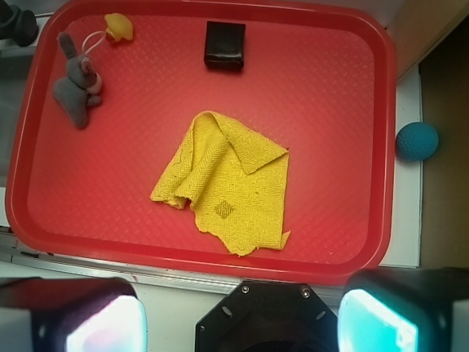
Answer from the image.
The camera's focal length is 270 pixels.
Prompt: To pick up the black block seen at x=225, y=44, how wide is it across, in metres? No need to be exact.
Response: about 0.04 metres

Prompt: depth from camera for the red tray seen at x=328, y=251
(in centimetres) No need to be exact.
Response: about 29 centimetres

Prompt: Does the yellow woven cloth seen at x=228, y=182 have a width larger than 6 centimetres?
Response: yes

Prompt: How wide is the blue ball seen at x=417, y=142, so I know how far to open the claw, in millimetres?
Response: about 44 millimetres

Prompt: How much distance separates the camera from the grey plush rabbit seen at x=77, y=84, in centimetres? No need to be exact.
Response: about 28 centimetres

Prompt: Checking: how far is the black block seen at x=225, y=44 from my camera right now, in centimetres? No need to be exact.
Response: about 29 centimetres

